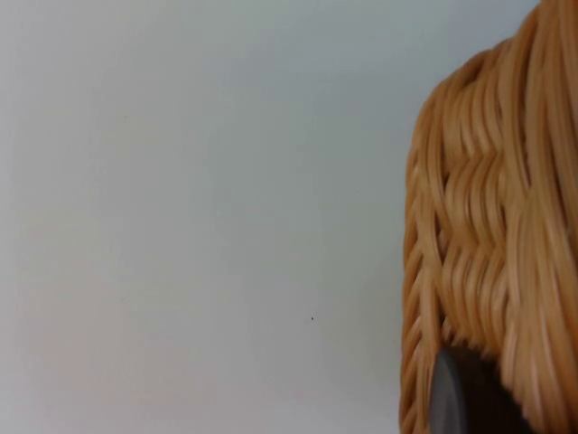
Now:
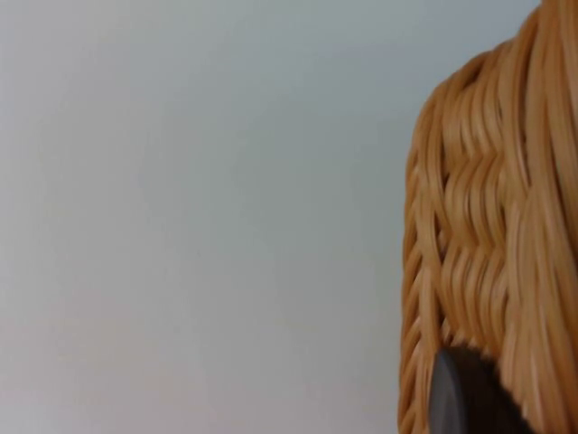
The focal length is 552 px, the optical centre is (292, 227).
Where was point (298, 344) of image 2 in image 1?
[245, 218]
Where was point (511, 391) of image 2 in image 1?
on the gripper
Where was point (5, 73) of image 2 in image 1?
out of view
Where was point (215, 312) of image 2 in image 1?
[150, 184]
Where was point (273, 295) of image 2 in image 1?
[215, 166]
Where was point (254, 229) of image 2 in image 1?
[190, 91]
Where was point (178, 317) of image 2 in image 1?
[107, 190]
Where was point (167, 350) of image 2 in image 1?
[97, 226]
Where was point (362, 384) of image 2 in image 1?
[314, 259]
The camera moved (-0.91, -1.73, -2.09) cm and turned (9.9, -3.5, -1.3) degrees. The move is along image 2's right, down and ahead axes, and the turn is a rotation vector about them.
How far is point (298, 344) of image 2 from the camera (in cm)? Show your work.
Match in image 1: (245, 218)
Lens distortion: small
With the camera's turn undone = (245, 218) rotated by (-9.9, 3.5, 1.3) degrees = (278, 313)
Shift in y = 313 − 344 = -31 px
Pixels from centre = 313 − 227 = 86 px
Depth = (focal length × move down − pixels from centre × move ahead) / shift = (552 × (-1.73) − 86 × (-2.09)) / (-31) = (-954.96 − (-179.74)) / (-31) = -775.22 / (-31) = 25.0 cm
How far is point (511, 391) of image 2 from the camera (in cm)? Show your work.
Match in image 1: it moves with the camera, so can't triangulate
Estimated depth ≈ 8.6 cm
